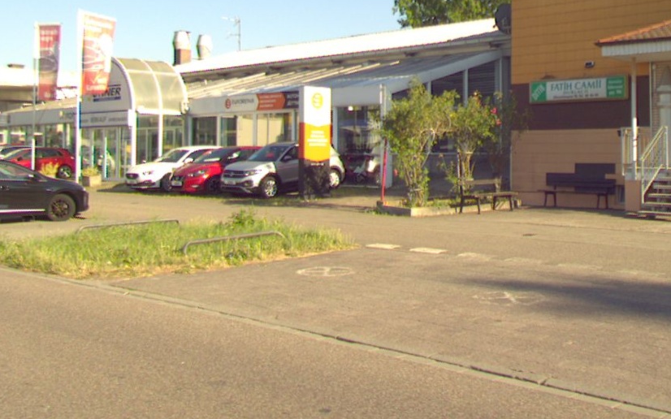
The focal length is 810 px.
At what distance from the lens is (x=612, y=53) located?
20555 mm

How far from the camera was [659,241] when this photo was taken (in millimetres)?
11907

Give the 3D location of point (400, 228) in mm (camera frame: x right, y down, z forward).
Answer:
(1146, 320, 14106)

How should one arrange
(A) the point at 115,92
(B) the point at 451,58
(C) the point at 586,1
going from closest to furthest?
1. (C) the point at 586,1
2. (B) the point at 451,58
3. (A) the point at 115,92

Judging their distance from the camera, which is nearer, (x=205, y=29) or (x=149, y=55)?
(x=149, y=55)

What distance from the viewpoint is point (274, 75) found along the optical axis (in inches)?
1320

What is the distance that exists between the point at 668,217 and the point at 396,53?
63.1 feet

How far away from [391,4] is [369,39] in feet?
124

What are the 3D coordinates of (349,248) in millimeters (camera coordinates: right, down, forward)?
(229, 527, 11806)

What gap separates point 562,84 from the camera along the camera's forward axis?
21.5 meters

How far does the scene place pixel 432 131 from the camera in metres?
19.9

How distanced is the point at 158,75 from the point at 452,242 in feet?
76.1

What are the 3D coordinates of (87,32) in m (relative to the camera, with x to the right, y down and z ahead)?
(-9.09, -6.37, 30.27)

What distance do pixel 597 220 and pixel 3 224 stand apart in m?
11.2

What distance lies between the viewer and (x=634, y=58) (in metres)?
20.1

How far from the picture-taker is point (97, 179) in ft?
101

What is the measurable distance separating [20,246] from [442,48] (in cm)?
2276

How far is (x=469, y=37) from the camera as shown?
30118 mm

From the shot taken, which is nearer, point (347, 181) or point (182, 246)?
point (182, 246)

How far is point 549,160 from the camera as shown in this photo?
22.1 meters

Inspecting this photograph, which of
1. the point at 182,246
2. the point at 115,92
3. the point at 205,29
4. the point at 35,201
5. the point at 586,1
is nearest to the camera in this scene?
the point at 182,246

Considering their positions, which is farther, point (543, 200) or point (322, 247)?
point (543, 200)

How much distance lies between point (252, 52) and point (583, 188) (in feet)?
85.6
